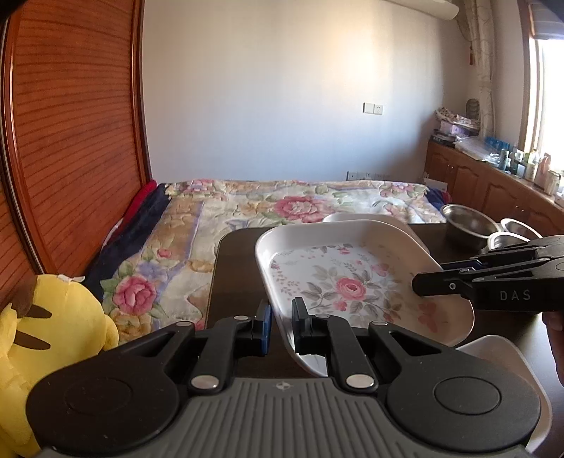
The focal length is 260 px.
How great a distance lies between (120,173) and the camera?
0.837 metres

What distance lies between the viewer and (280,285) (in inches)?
7.56

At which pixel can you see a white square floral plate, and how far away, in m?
[352,282], 0.202 m

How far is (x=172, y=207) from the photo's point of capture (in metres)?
1.023

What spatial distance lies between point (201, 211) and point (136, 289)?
0.502m

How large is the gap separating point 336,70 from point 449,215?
1.796 metres

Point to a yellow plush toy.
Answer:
[46, 334]

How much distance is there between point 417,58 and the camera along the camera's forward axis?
5.211ft

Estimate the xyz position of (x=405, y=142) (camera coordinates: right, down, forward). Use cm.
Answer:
(104.8, -90.0, 199.9)

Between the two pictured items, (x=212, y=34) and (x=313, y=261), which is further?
(x=212, y=34)

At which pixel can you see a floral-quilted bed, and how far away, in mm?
(282, 208), 1125 mm

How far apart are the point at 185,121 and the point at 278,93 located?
2.463ft

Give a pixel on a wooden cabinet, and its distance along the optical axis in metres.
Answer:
[494, 186], 1.297 metres

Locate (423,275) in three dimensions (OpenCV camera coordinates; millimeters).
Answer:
(107, 23, 183)

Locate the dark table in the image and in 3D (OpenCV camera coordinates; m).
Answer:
(239, 267), at (-0.061, 0.030, 0.350)

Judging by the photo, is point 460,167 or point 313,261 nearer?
point 313,261

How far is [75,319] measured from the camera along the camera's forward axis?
1.156 ft

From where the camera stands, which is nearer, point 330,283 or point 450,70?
point 330,283

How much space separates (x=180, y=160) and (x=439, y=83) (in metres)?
2.353

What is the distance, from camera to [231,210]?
42.78 inches

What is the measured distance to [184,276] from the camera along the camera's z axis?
69.0 centimetres

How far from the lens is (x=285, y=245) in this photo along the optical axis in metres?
0.223
